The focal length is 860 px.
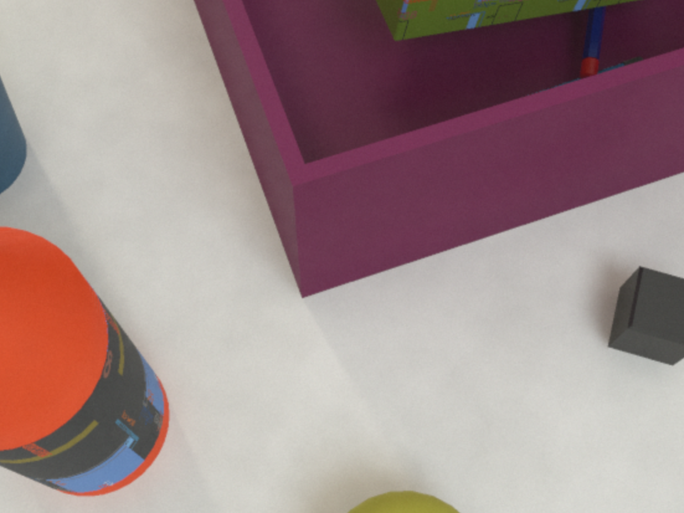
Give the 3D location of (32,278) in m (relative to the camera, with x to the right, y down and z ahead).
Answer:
(-0.091, 0.007, 0.254)

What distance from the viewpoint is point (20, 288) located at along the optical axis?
24.8 centimetres

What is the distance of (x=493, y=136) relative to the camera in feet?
1.09

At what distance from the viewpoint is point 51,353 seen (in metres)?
0.26

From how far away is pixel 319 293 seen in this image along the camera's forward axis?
0.42m

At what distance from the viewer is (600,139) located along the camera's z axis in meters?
0.37

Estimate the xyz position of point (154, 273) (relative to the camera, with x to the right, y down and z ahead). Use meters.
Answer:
(-0.093, 0.009, 0.427)

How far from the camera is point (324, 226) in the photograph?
35.5 centimetres

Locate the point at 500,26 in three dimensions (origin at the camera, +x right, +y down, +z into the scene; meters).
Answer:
(0.088, -0.127, 0.483)

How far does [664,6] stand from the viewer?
0.49 m

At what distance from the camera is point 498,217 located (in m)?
0.42

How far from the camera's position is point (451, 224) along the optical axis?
1.321 ft
